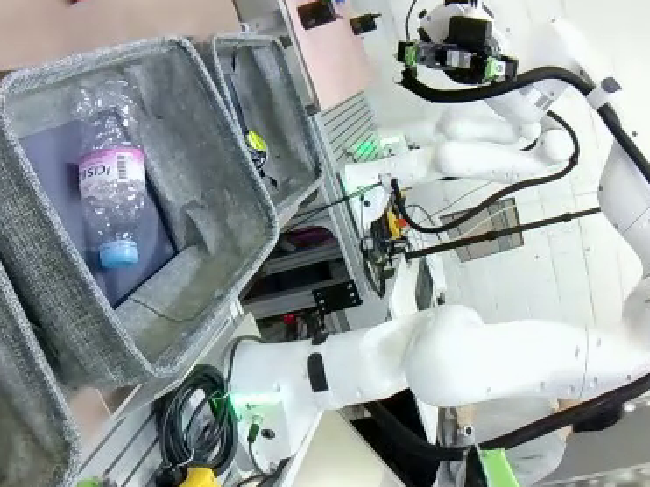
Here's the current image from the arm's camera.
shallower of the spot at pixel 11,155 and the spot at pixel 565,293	the spot at pixel 11,155
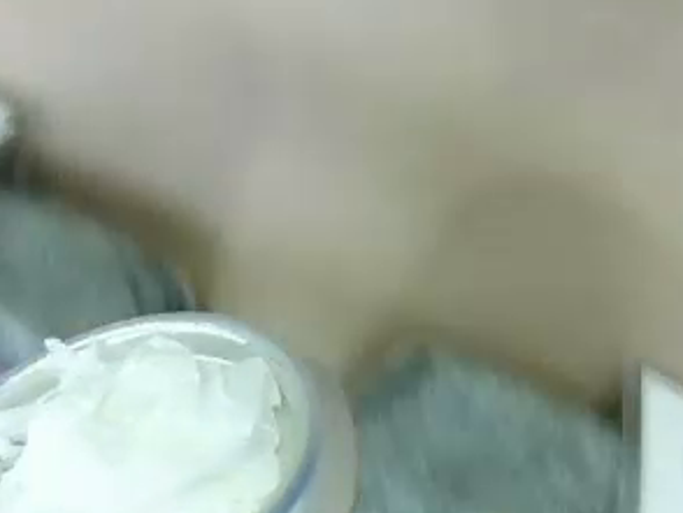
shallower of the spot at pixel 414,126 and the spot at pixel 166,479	the spot at pixel 166,479
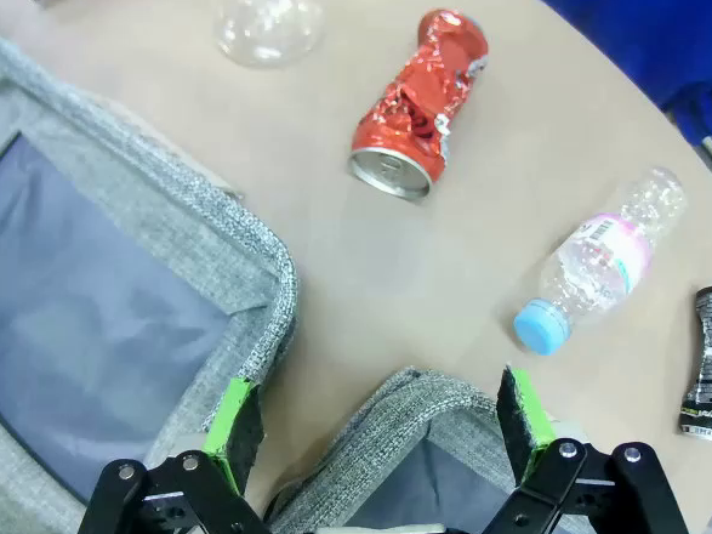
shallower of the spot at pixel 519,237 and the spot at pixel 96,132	the spot at pixel 96,132
